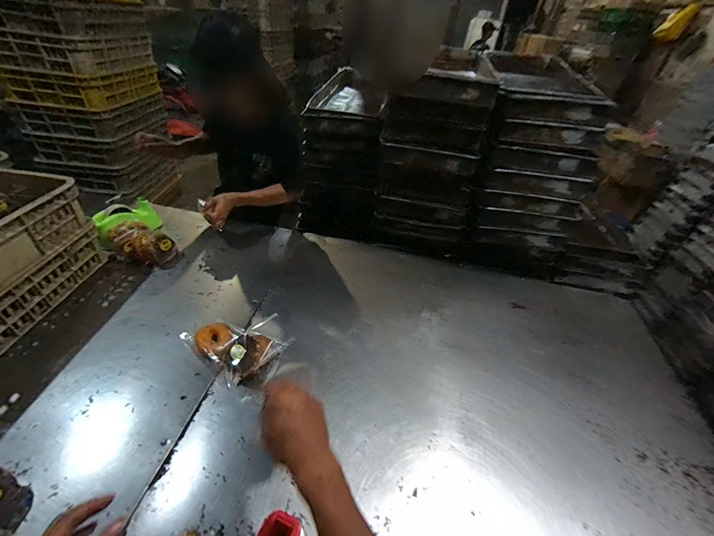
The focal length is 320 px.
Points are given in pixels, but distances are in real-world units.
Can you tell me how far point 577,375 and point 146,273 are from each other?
1.272 m

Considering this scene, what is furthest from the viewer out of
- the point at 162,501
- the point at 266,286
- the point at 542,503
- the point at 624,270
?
the point at 624,270

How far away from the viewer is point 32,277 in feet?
2.565

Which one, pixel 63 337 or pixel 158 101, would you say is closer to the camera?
pixel 63 337

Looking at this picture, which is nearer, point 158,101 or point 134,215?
point 134,215

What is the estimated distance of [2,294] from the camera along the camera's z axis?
0.719 m

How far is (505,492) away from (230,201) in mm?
1084

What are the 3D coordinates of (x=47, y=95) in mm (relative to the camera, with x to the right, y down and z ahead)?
(-1247, -695, 1296)

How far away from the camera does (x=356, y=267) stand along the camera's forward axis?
1.087m

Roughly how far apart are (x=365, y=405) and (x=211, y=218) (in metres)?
0.749

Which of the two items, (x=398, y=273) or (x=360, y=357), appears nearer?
(x=360, y=357)

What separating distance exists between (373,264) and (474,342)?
1.323 feet

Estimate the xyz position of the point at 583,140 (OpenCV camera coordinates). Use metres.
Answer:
(0.757, -0.426, 1.074)

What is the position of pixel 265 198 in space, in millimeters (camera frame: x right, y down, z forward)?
(-328, -249, 1144)

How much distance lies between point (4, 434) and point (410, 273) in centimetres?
102.1

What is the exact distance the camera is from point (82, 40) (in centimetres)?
124.1

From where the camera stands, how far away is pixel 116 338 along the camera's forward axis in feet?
2.651

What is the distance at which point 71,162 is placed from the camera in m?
1.451

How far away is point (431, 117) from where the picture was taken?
1.116 meters

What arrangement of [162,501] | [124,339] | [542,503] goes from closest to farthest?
[162,501] → [542,503] → [124,339]

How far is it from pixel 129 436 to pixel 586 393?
3.484ft

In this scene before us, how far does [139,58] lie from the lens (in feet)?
5.125

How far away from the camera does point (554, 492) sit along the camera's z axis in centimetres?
64.9
